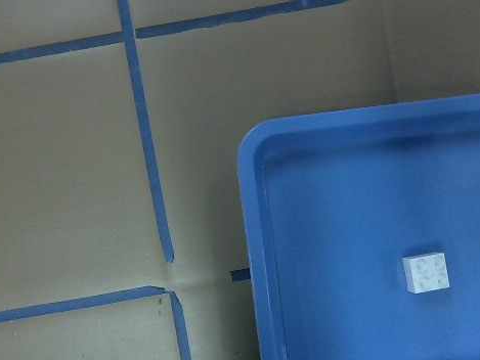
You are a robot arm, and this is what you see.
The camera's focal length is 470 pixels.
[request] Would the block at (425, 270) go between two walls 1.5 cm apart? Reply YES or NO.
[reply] NO.
